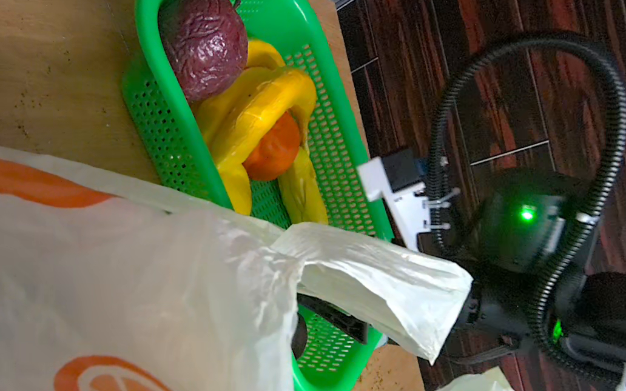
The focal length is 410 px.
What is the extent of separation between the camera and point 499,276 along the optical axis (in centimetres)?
33.0

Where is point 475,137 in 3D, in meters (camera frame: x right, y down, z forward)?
(0.259, -0.082, 0.716)

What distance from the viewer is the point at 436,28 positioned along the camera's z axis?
2.435 ft

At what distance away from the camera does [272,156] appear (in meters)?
0.43

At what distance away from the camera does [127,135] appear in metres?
0.36

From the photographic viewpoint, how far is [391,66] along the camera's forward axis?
787mm

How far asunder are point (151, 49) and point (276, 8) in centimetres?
21.2

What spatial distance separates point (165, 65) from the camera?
0.948 feet

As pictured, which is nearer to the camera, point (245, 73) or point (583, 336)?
point (583, 336)

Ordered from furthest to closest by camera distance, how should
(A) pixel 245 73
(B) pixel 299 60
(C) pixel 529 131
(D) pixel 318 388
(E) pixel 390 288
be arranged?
(C) pixel 529 131, (B) pixel 299 60, (A) pixel 245 73, (D) pixel 318 388, (E) pixel 390 288

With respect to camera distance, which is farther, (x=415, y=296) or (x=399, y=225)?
(x=399, y=225)

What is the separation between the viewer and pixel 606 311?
12.06 inches

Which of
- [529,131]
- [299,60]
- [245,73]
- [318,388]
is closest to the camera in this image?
[318,388]

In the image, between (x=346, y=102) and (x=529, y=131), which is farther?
(x=529, y=131)

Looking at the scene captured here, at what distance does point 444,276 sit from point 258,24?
0.38 meters

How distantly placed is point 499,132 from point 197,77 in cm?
53.9

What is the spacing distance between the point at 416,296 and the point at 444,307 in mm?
16

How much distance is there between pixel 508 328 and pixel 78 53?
0.41m

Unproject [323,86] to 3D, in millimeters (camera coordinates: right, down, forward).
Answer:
(10, -116, 500)

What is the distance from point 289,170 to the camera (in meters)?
0.48

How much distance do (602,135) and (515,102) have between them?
4.71 inches

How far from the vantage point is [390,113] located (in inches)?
31.11

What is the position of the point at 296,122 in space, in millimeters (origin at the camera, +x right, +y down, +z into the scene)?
(-20, -74, 474)
